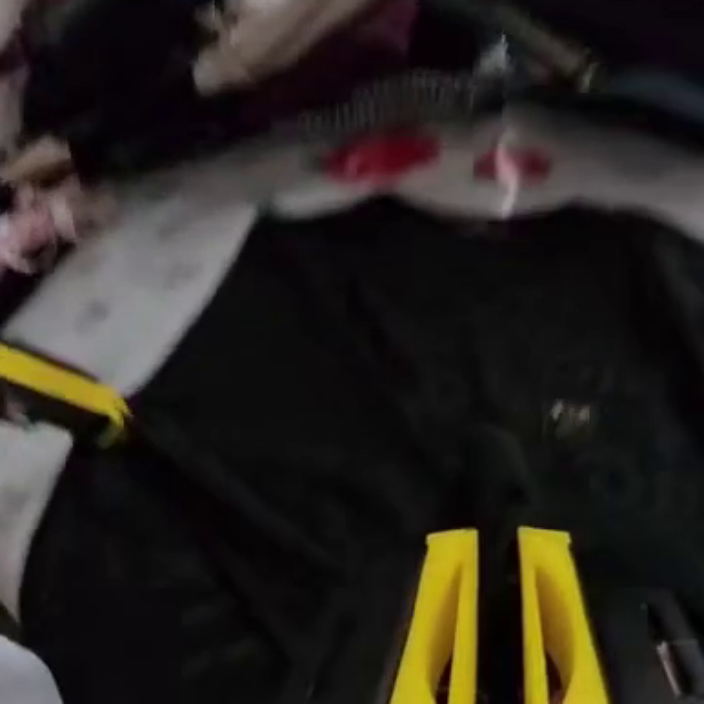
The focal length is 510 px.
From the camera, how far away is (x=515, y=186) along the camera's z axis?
49.6 cm

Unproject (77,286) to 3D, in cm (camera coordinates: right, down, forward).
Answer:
(-34.9, -10.4, 63.9)

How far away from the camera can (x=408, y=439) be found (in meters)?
0.320

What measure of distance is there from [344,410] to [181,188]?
0.513m

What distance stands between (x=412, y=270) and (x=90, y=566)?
330 millimetres

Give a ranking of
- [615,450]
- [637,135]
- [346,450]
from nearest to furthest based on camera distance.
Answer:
1. [615,450]
2. [346,450]
3. [637,135]

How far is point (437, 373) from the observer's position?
35.0 cm

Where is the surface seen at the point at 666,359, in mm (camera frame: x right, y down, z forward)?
(202, -8, 300)

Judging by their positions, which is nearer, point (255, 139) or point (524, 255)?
point (524, 255)

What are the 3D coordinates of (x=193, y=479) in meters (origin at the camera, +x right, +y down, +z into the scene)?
(-0.111, 0.081, 0.344)

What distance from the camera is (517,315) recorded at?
366 mm

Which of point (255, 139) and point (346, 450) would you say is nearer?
point (346, 450)

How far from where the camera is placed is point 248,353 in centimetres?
41.5

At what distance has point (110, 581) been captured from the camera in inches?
12.20

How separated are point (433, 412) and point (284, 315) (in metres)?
0.165

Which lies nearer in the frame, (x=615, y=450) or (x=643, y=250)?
(x=615, y=450)

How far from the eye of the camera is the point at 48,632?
0.309 m

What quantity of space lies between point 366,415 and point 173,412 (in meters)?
0.158

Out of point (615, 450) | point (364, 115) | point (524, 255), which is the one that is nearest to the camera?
point (615, 450)

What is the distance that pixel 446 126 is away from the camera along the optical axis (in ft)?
2.042

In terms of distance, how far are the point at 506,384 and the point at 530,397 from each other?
0.062ft

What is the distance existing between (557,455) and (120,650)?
0.301 m

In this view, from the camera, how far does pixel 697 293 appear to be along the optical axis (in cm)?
31.3
